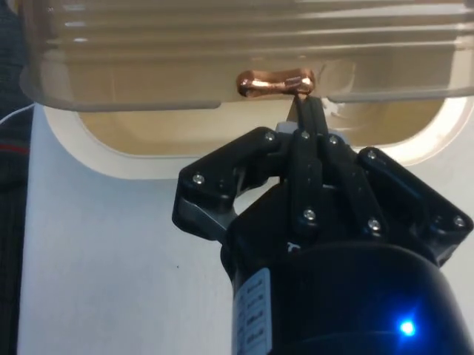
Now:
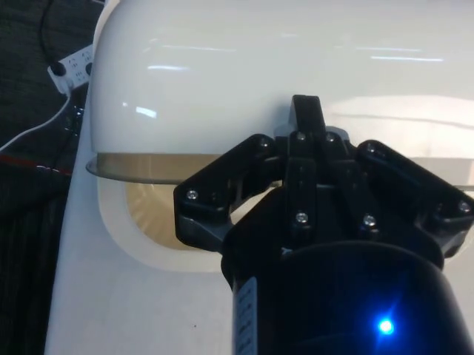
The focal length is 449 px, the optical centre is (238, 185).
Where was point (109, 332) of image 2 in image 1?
[86, 278]
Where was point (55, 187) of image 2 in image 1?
hidden
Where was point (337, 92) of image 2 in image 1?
out of view
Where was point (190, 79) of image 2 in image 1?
out of view
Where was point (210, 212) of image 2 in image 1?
moved
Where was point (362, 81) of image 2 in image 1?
out of view
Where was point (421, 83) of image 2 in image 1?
out of view
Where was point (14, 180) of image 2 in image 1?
[8, 167]
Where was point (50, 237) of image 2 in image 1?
hidden
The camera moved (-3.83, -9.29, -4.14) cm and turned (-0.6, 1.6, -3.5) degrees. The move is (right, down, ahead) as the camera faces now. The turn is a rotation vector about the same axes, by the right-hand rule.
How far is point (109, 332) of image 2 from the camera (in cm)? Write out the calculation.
Match in image 1: (86, 278)
Lens distortion: small
With the camera's turn undone = (86, 278) rotated by (0.6, -1.6, 3.5) degrees = (67, 264)
Disparity in y = 264 - 332 = -68 px
Pixels from centre = 264 - 185 = 79 px
Depth = (focal length * move down - pixels from centre * move ahead) / disparity = (449 * (-9.29) - 79 * (-4.14)) / (-68) = (-4171.21 - (-327.06)) / (-68) = -3844.15 / (-68) = 56.5 cm
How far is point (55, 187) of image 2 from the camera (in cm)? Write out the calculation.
Match in image 1: hidden, so can't triangulate
Depth by eye: about 134.1 cm
